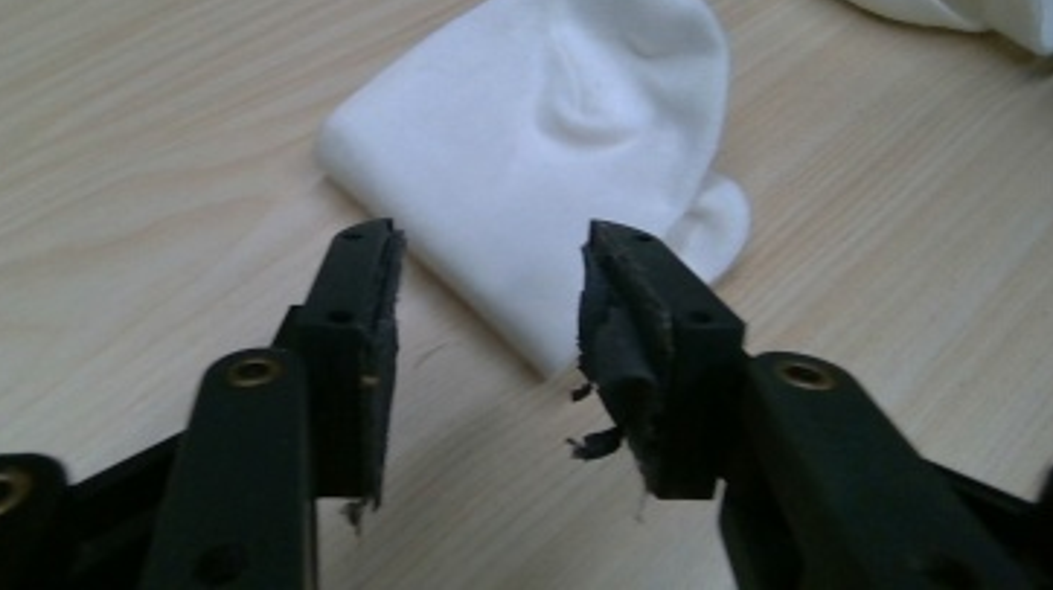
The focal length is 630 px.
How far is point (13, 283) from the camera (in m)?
0.15
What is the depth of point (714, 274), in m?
0.15
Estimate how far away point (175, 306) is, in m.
0.15
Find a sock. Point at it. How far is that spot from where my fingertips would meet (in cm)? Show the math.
Where the fingertips would meet: at (493, 283), depth ≈ 11.4 cm
Sock: at (536, 126), depth ≈ 15.2 cm
Ahead = object depth − fingertip depth = 15.2 − 11.4 = 3.8 cm
Right of the fingertips ≈ 1.4 cm
Down from the fingertips ≈ -3.5 cm
Straight-line distance = √(ahead² + right² + down²) = √(3.8² + 1.4² + (-3.5)²) = 5.4 cm
